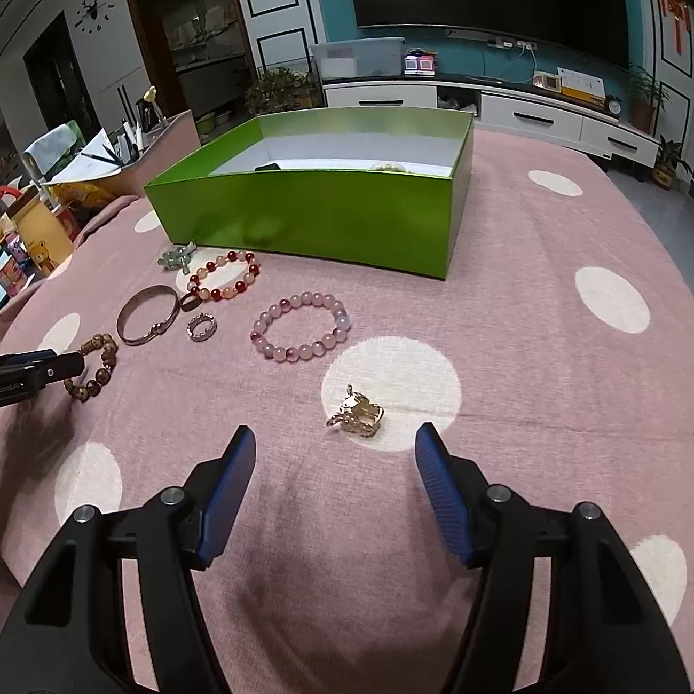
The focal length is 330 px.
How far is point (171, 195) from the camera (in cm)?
24.3
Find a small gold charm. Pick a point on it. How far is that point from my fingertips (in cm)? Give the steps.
Where the fingertips would meet: at (340, 437), depth ≈ 12.9 cm
Small gold charm: at (359, 414), depth ≈ 15.0 cm
Forward = object depth − fingertip depth = 15.0 − 12.9 = 2.1 cm
Right of the fingertips ≈ 0.9 cm
Down from the fingertips ≈ -0.5 cm
Straight-line distance = √(forward² + right² + down²) = √(2.1² + 0.9² + (-0.5)²) = 2.3 cm
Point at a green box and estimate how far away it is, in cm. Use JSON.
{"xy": [310, 219], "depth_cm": 21.5}
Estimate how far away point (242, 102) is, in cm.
286.5
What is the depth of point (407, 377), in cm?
17.1
